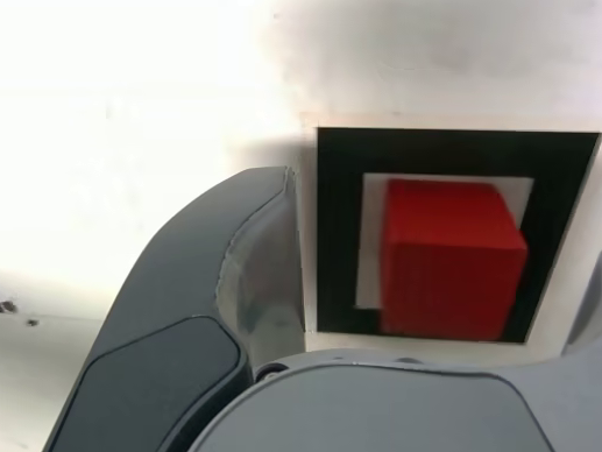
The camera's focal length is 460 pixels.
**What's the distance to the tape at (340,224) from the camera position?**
Looks like 187 mm.

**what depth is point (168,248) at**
Depth: 90 mm.

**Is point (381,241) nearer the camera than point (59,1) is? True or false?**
False.

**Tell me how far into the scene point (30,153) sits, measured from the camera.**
It's roughly 182 mm from the lens.

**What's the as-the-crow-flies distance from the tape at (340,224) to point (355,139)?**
Straight line: 38 mm.

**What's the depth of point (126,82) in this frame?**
Around 161 mm.

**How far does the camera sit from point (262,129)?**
It's about 166 mm away.

